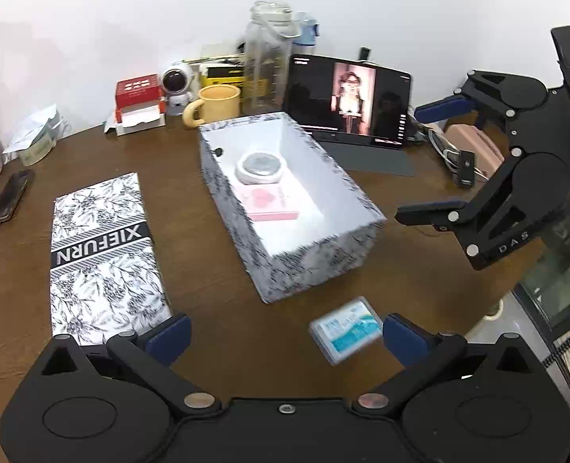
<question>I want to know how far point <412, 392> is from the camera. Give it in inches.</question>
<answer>around 2.3 inches</answer>
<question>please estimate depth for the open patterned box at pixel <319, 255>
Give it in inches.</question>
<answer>around 12.8 inches</answer>
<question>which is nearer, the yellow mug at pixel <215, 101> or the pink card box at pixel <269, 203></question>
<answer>the pink card box</answer>
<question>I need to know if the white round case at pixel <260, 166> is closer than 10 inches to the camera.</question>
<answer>no</answer>
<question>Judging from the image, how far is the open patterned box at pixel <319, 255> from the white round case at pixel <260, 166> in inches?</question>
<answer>around 8.9 inches</answer>
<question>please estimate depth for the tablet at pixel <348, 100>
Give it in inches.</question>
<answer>around 23.0 inches</answer>
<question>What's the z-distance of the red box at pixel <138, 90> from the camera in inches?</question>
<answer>around 21.2 inches</answer>
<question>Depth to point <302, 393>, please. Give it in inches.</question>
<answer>around 11.5 inches</answer>
